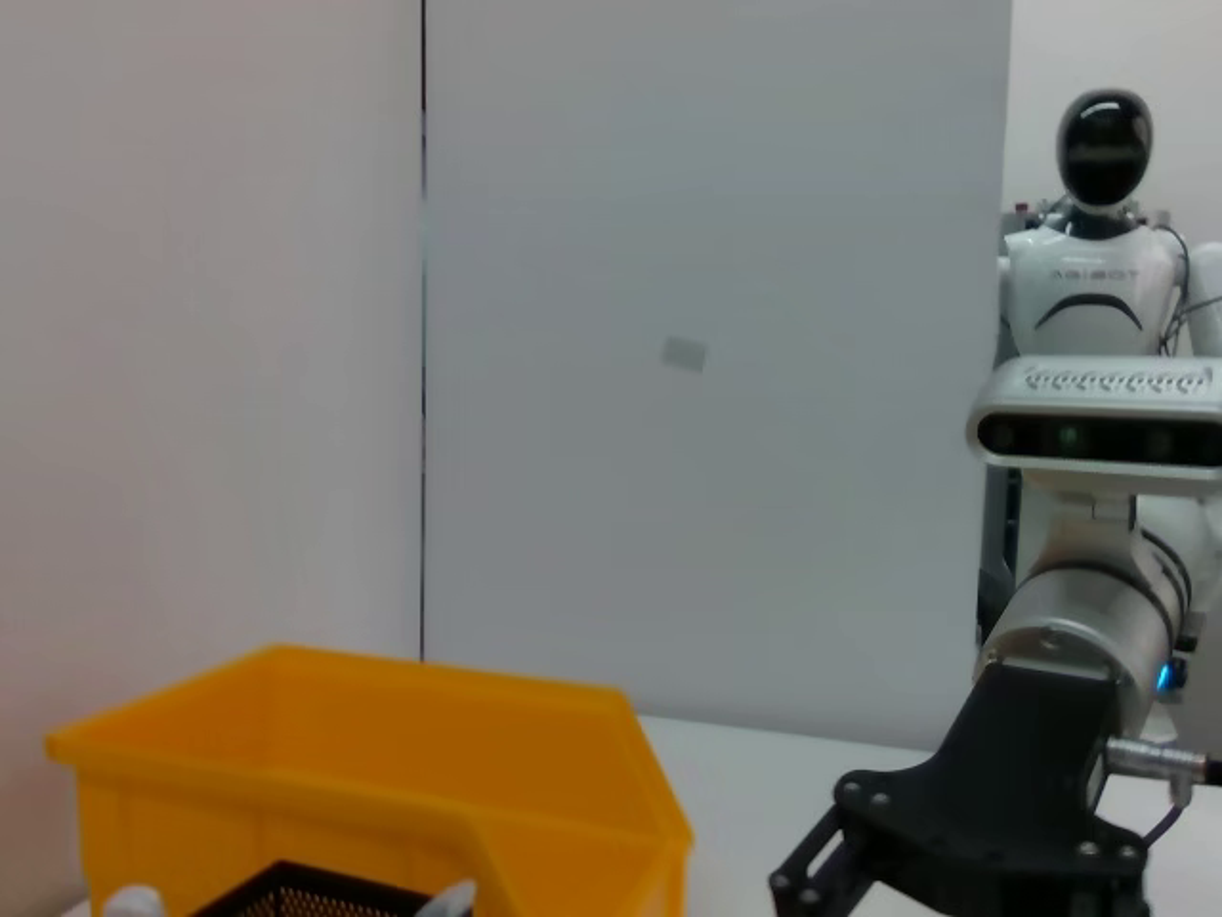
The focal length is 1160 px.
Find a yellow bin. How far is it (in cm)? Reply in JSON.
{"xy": [422, 778], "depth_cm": 53.4}
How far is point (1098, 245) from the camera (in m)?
2.131
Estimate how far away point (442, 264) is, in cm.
84.7
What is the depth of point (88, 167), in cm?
54.4
